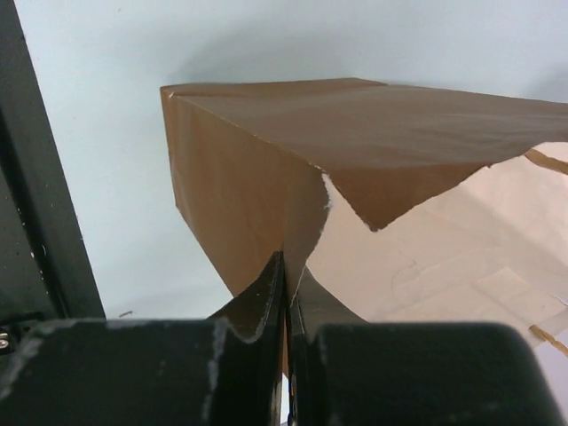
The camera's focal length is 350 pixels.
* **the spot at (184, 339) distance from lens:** 3.3 centimeters
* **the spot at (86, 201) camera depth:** 32.5 centimeters
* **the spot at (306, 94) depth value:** 28.1 centimeters
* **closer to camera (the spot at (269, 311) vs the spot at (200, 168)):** the spot at (269, 311)
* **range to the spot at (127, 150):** 32.1 centimeters
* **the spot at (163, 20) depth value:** 29.1 centimeters
